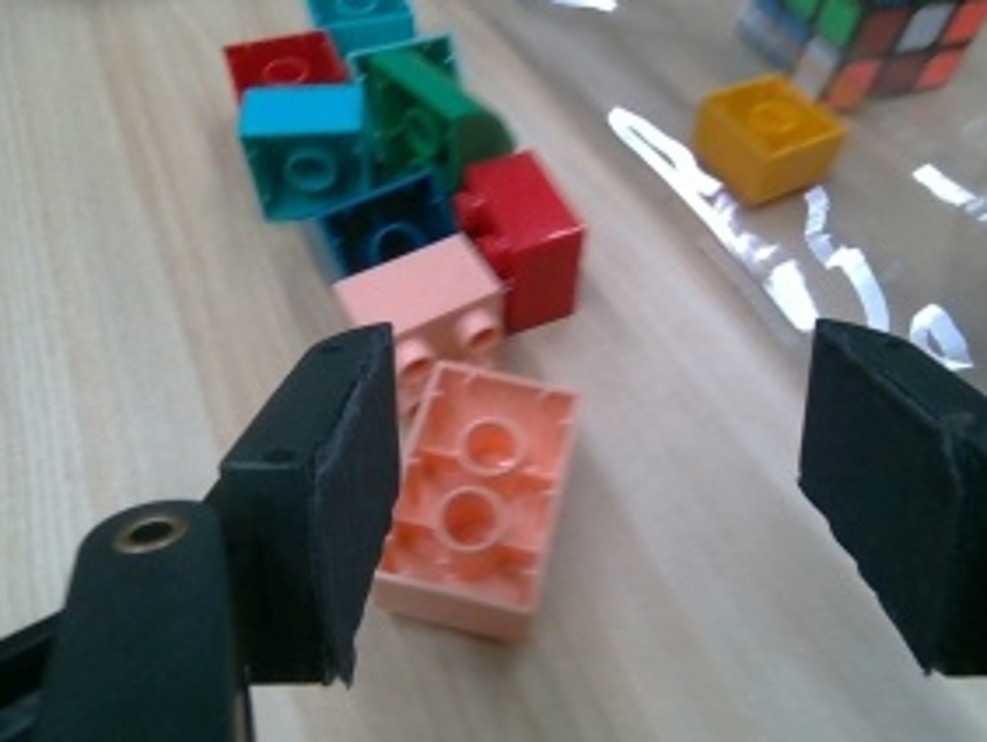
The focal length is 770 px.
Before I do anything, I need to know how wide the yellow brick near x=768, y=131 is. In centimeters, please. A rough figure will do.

4 centimeters

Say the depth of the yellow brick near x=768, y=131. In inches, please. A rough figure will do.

9 inches

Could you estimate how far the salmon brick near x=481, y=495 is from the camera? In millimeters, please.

146 millimeters

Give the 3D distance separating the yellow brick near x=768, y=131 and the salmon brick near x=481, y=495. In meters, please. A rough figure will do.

0.14 meters

